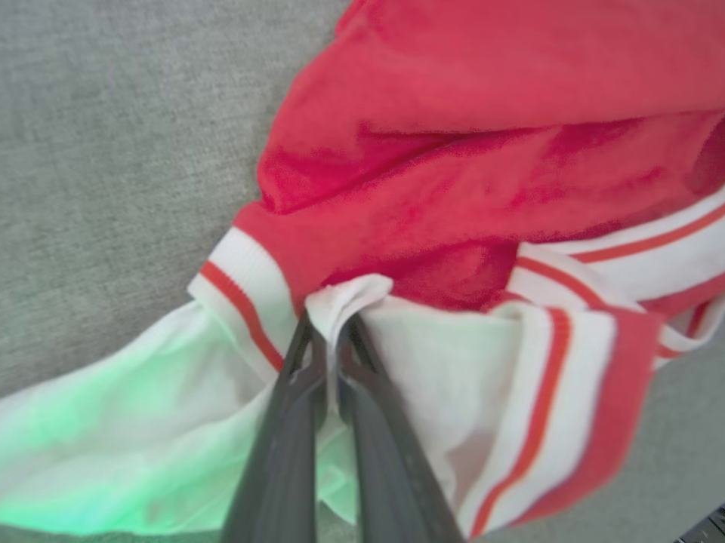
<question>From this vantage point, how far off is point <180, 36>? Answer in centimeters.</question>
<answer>10.9</answer>
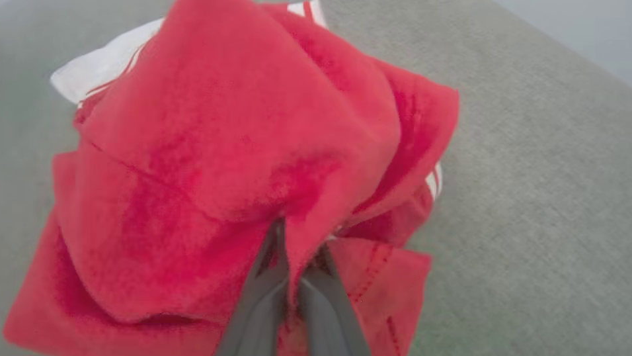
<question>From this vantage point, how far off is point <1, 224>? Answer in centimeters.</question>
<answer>20.3</answer>
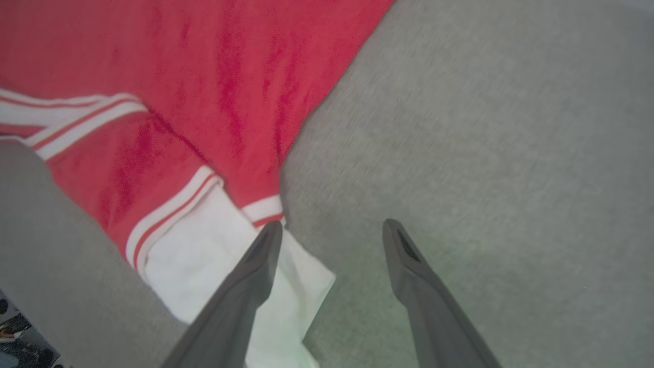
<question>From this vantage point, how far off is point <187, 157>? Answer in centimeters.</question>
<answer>15.1</answer>
